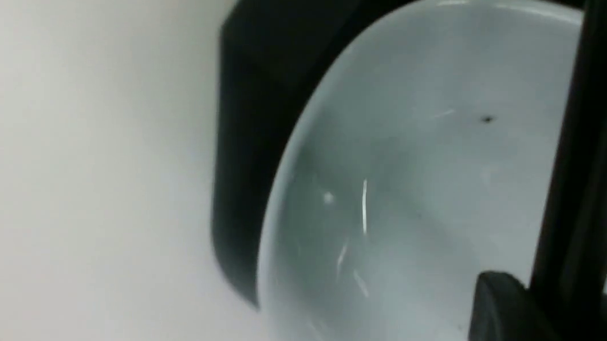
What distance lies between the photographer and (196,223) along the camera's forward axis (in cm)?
17.9

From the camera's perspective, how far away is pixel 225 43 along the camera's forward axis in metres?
0.16

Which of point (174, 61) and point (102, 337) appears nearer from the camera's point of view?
point (174, 61)

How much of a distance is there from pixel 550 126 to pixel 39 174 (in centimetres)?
16.6

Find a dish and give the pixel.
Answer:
[416, 192]

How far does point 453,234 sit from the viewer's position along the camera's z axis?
0.16m

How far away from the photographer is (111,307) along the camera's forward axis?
19.3 centimetres

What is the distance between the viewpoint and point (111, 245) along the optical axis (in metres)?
0.19

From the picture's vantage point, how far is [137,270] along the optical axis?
188 mm

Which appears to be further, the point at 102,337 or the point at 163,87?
the point at 102,337

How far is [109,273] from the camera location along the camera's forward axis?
19.0 centimetres

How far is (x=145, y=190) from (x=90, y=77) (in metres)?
0.04

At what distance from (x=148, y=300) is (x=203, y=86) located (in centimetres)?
8.1

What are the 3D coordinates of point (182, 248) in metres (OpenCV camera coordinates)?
(-0.042, 0.027, 0.183)

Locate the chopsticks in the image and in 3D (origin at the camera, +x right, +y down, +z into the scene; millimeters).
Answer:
(604, 135), at (46, -5, 77)

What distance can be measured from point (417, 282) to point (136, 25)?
11.9 centimetres

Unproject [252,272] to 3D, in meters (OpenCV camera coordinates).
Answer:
(-0.017, 0.035, 0.179)

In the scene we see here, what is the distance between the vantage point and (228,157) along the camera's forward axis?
172mm
